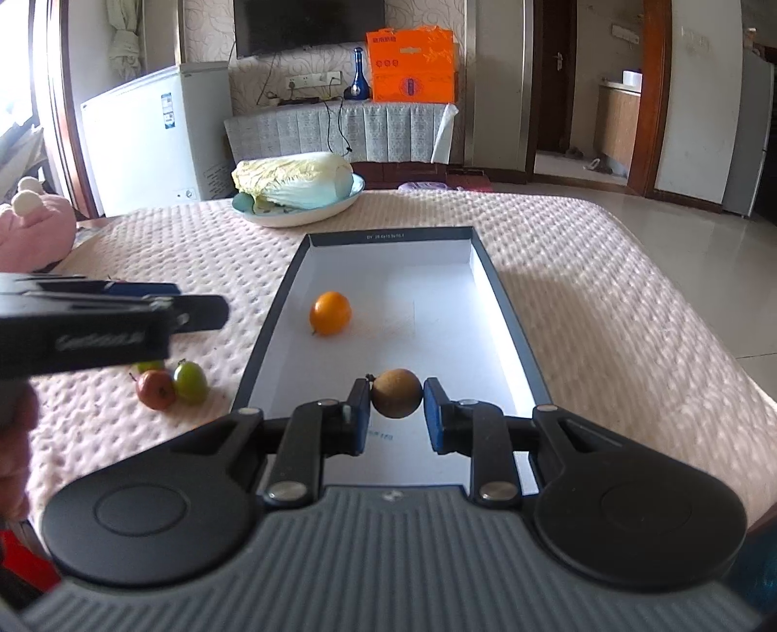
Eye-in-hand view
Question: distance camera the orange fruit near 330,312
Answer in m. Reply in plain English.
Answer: Relative to the camera, the orange fruit near 330,312 sits at a depth of 0.279 meters.

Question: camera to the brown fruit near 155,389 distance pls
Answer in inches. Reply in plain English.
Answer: Relative to the camera, the brown fruit near 155,389 sits at a depth of 8.5 inches.

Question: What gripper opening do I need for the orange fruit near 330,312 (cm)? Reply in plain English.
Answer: For the orange fruit near 330,312, the width is 3.5 centimeters.

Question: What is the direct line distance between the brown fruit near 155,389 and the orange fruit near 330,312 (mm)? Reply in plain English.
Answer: Going straight from the brown fruit near 155,389 to the orange fruit near 330,312 covers 150 millimeters.

